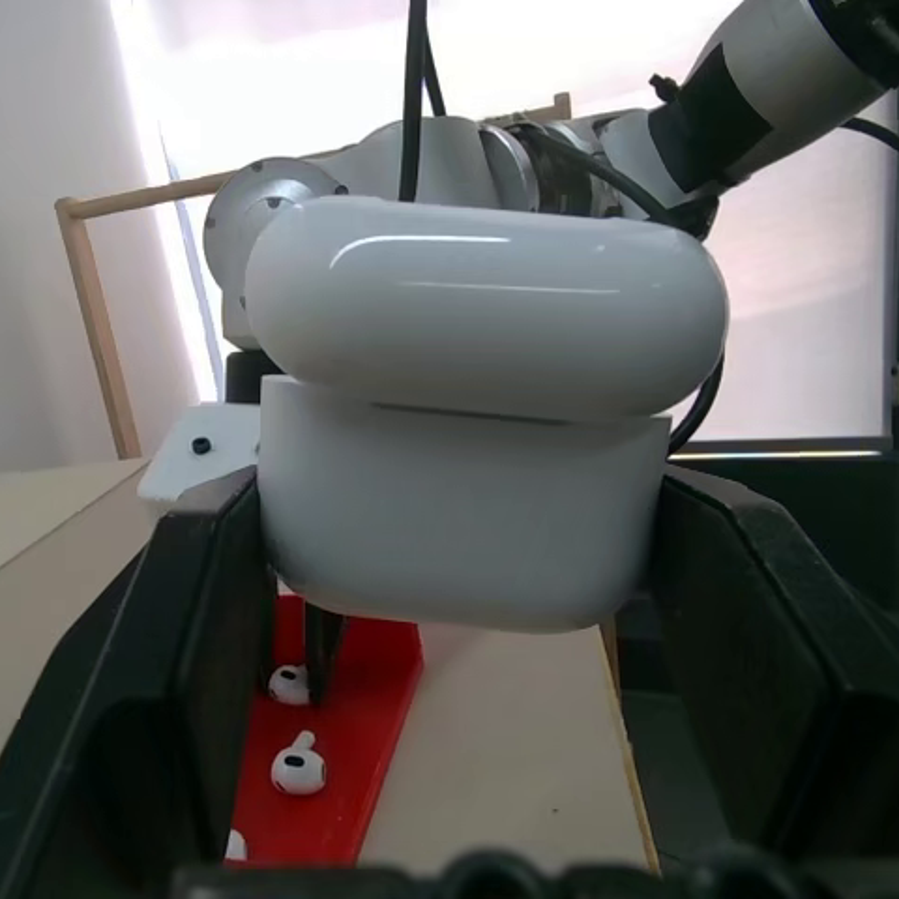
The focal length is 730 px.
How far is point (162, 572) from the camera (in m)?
0.070
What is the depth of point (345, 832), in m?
0.223
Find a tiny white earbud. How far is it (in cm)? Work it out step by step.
Location: (298, 768)
Endpoints: (274, 763), (324, 763)
Size in the image = 324 - 274 = 50 px
Physical size: about 1.7 cm
Depth = focal length * physical size / size in the image = 730 * 1.7 / 50 = 24.8 cm
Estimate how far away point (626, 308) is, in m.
0.072
